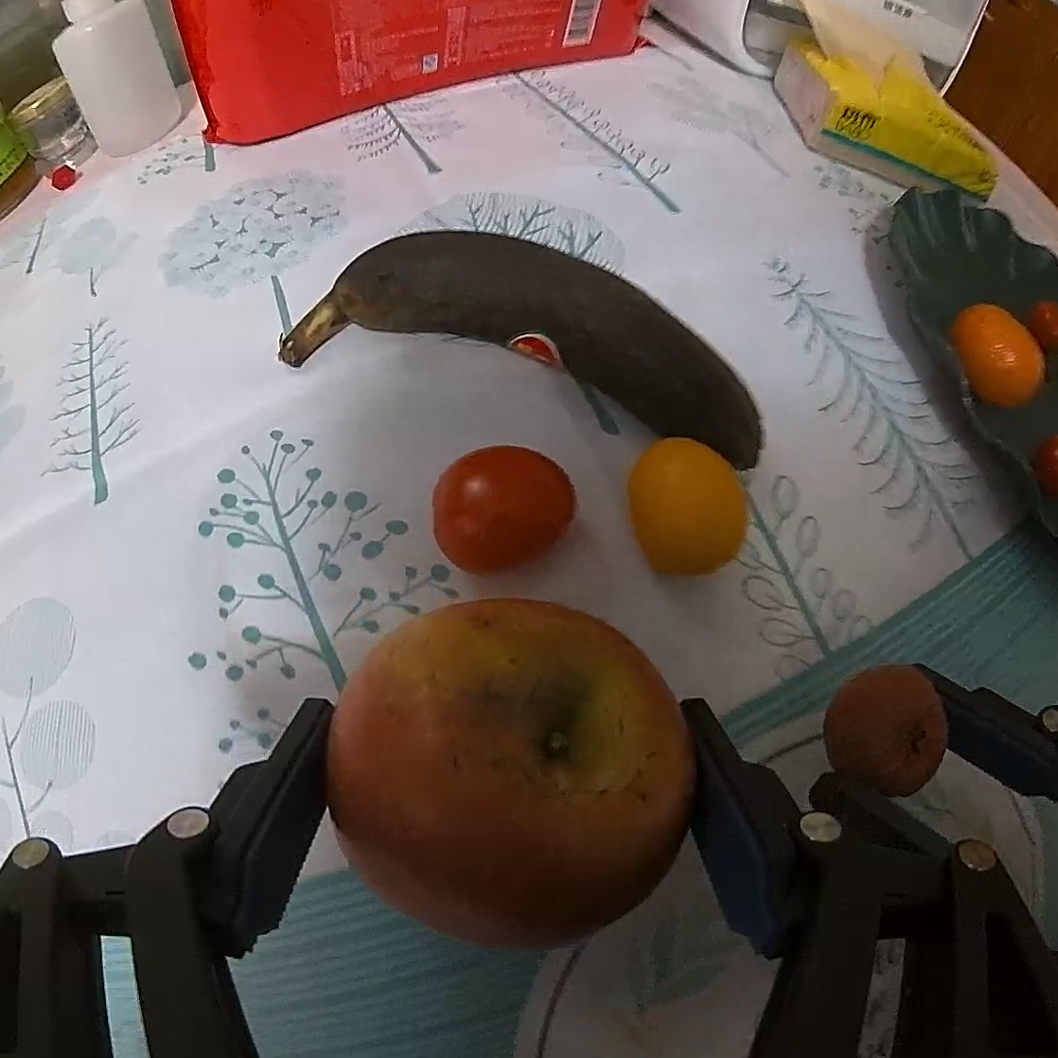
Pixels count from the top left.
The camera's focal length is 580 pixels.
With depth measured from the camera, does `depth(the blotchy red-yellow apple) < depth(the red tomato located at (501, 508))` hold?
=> Yes
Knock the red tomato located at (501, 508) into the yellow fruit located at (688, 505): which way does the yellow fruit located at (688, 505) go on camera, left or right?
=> Right
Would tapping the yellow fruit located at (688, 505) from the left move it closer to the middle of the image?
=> No
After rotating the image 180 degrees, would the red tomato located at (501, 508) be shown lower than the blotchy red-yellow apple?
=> Yes
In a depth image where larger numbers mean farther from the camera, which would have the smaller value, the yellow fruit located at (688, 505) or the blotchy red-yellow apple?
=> The blotchy red-yellow apple
